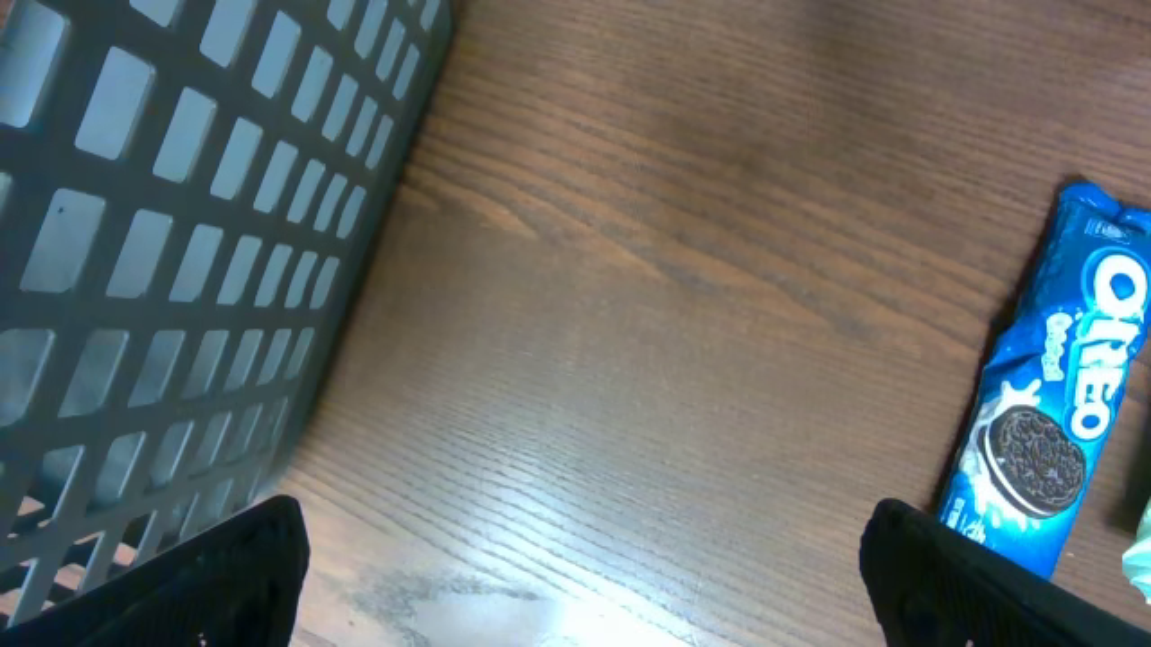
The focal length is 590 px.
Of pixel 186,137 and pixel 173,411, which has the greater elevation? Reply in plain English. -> It's pixel 186,137.
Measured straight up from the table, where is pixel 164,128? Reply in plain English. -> It's 6.8 in up.
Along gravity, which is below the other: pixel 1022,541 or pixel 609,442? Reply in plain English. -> It's pixel 609,442.
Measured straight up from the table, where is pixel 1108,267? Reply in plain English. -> Its height is 1.3 in.
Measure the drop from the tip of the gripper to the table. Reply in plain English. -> The drop is 8.6 in.
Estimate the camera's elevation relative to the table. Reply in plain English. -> It's 12.3 in up.
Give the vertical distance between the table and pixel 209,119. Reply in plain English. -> It's 6.3 in up.
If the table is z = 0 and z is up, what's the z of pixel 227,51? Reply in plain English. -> It's 6.3 in up.
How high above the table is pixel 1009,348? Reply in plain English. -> Its height is 0.6 in.
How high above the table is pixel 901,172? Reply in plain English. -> It's 0.0 in up.
